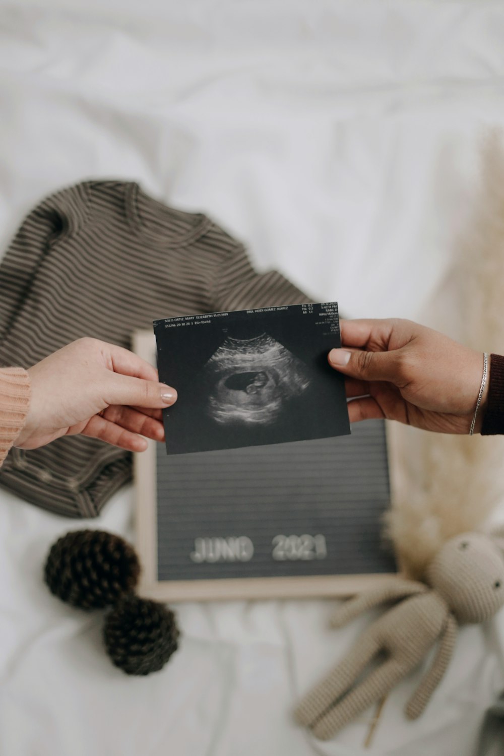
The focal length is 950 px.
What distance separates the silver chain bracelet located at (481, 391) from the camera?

660 mm

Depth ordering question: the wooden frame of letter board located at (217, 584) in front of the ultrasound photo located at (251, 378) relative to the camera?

no

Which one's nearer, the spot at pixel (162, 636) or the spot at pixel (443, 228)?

the spot at pixel (162, 636)

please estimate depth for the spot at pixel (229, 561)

786 mm

